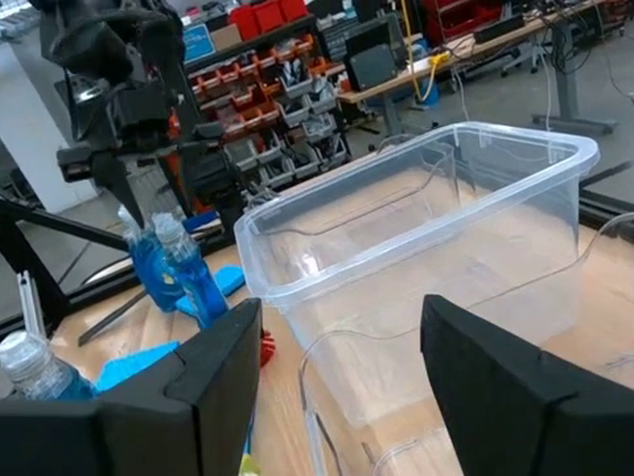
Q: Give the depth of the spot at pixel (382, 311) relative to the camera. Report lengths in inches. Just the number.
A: 11.3
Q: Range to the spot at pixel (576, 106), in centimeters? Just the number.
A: 286.0
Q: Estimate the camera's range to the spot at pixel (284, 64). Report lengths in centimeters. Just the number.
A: 222.2
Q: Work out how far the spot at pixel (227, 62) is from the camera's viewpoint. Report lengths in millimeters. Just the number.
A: 2190
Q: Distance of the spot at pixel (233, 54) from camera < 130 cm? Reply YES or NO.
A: NO
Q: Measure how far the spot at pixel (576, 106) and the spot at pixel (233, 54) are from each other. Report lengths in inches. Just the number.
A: 88.5
